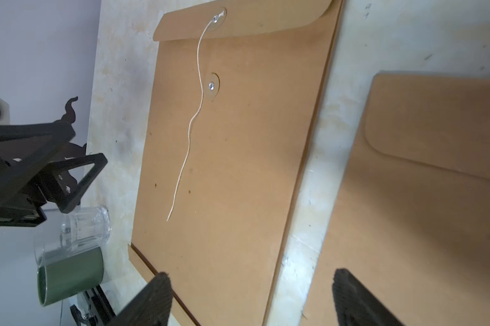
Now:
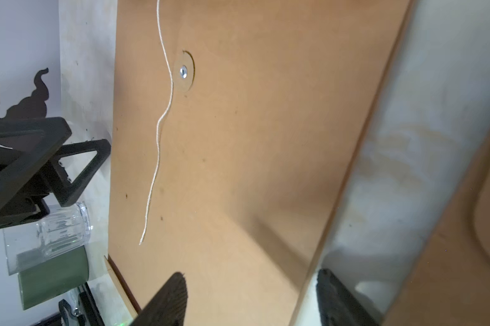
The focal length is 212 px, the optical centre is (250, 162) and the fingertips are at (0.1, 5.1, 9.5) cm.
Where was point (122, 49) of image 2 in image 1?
[160, 75]
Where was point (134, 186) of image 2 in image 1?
[164, 174]
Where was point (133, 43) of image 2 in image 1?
[170, 71]
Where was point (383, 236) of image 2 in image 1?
[332, 158]
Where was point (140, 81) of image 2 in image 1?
[175, 96]
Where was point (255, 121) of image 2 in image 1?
[261, 108]
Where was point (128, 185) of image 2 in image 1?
[158, 175]
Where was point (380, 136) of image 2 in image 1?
[326, 105]
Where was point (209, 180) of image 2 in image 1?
[229, 151]
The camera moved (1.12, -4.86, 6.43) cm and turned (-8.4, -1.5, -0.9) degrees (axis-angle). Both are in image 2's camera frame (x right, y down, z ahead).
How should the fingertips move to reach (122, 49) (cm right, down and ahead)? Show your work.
Match in image 1: (160, 75)
Lens distortion: small
Corrected for the turn = (160, 75) rotated by (8.4, 1.5, 0.9) degrees = (162, 36)
Parallax in x = 162 - 122 = 40 px
Pixels from centre = 162 - 250 = -88 px
Depth = (focal length × move right - pixels from centre × move ahead) / parallax = (212 × 1.12 - (-88) × 6.43) / 40 = (237.44 - (-565.84)) / 40 = 803.28 / 40 = 20.1 cm
Right of the camera ≈ -12.2 cm
Down from the camera ≈ -9.9 cm
From the fingertips = (right, down, depth) - fingertips = (-12.2, -9.9, 20.1) - (0.1, 5.1, 9.5) = (-12.3, -15.0, 10.6) cm
Between the fingers? no
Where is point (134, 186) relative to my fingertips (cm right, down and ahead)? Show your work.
Match in image 1: (164, 174)
Lens distortion: small
Corrected for the turn = (164, 174) rotated by (8.4, 1.5, 0.9) degrees = (170, 142)
Parallax in y = 142 - 186 = -44 px
Pixels from centre = 142 - 162 = -20 px
Depth = (focal length × move down - pixels from centre × move ahead) / parallax = (212 × (-4.86) - (-20) × 6.43) / (-44) = (-1030.32 - (-128.6)) / (-44) = -901.72 / (-44) = 20.5 cm
Right of the camera = (x - centre x) × depth / focal length = (134 - 250) × 20.5 / 212 = -11.2 cm
Down from the camera = (y - centre y) × depth / focal length = (186 - 162) × 20.5 / 212 = 2.3 cm
From the fingertips = (right, down, depth) - fingertips = (-11.2, 2.3, 20.5) - (0.1, 5.1, 9.5) = (-11.3, -2.8, 11.0) cm
Between the fingers? no
